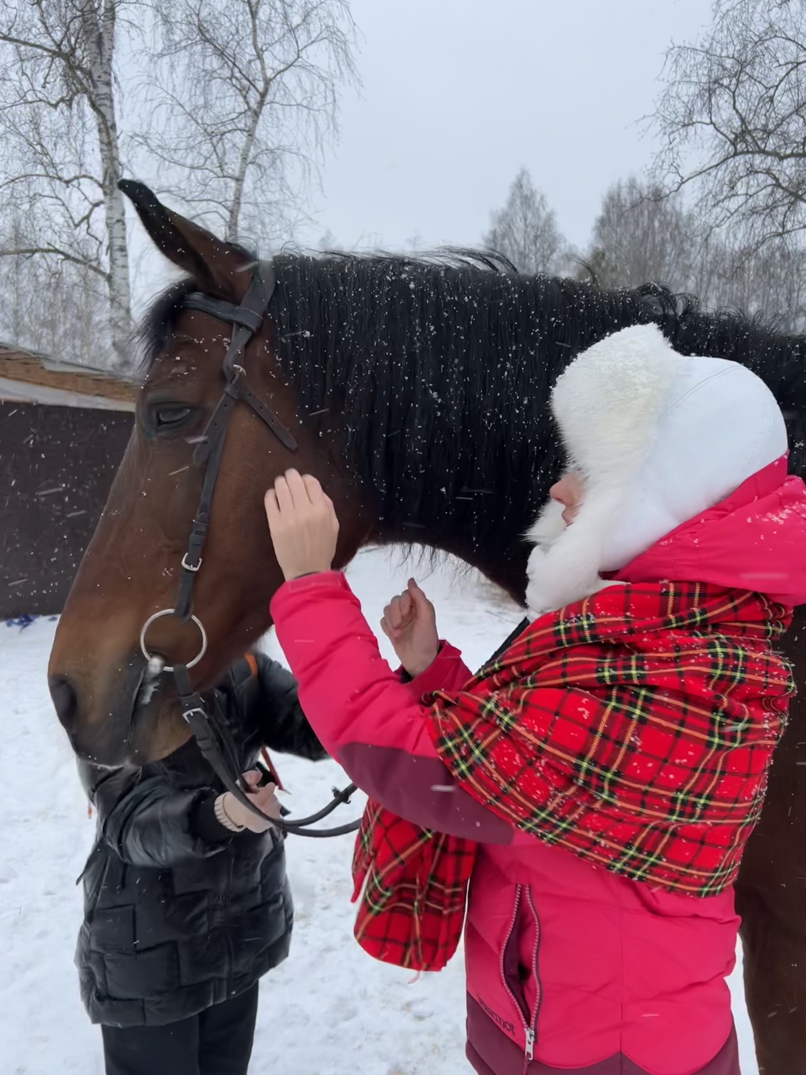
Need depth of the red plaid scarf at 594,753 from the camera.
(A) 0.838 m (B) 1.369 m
A
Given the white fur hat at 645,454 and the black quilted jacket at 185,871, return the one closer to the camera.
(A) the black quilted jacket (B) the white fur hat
B
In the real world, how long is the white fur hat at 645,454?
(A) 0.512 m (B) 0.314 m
B
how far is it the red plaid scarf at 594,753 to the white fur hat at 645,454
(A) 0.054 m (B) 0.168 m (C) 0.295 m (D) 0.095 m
C
